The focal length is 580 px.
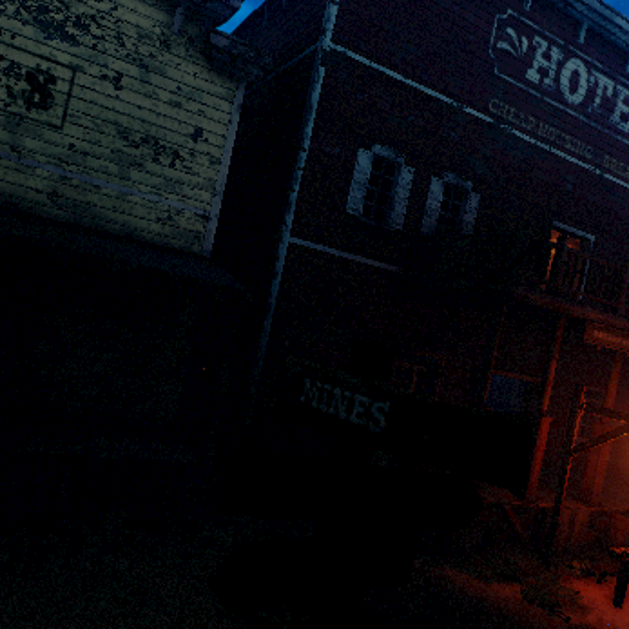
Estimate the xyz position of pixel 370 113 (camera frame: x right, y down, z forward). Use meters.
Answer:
(1.15, -4.25, 12.22)

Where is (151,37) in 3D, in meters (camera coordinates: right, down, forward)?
(-2.83, -4.79, 9.82)

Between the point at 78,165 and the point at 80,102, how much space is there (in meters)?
1.04

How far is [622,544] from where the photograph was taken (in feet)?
40.0

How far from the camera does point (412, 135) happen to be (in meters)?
12.8

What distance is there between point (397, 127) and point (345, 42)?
2.06 meters

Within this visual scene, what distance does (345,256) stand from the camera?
40.0 ft

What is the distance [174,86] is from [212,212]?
7.53 feet

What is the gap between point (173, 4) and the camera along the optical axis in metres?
9.96

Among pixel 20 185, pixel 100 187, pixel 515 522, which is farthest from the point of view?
pixel 515 522

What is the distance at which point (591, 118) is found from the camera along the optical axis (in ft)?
51.0

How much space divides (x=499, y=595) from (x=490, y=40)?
1169cm

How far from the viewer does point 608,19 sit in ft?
49.6

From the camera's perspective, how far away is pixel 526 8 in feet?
46.0

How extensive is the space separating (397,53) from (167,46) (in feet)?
16.6

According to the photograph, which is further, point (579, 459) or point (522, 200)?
point (579, 459)

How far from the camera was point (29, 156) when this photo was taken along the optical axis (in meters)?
9.06

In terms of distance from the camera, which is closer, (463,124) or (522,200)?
(463,124)

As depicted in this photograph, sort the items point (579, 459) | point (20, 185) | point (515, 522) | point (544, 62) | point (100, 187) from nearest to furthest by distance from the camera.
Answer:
point (20, 185)
point (100, 187)
point (515, 522)
point (544, 62)
point (579, 459)

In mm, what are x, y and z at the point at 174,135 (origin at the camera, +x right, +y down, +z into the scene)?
(-2505, -3203, 10163)

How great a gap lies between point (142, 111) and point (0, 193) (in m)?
2.70

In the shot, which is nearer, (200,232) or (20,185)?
(20,185)

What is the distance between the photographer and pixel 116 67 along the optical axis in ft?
31.4
